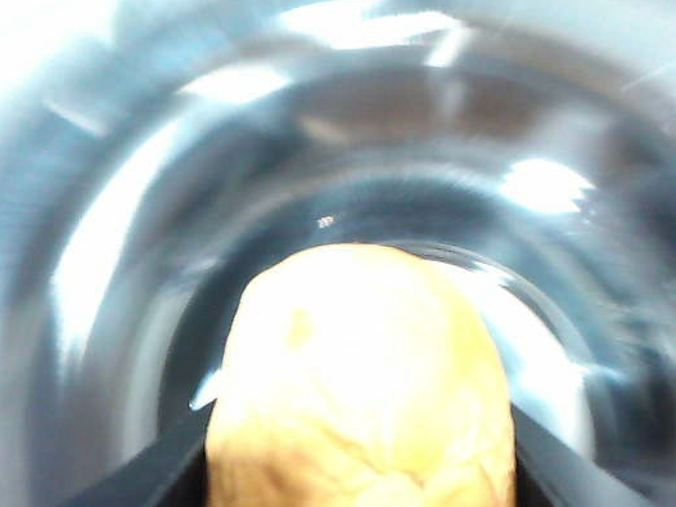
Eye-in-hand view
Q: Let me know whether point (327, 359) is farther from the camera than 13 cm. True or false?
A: False.
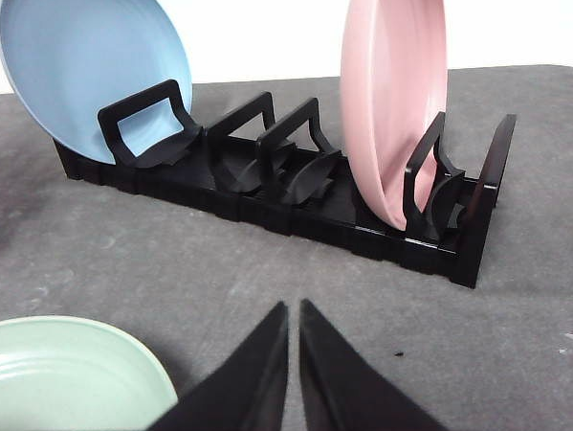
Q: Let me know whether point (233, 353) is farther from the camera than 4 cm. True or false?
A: True.
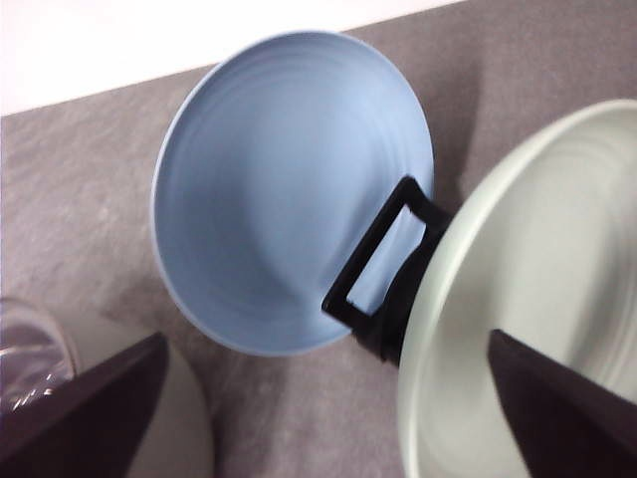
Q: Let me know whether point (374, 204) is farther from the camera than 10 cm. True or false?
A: True.
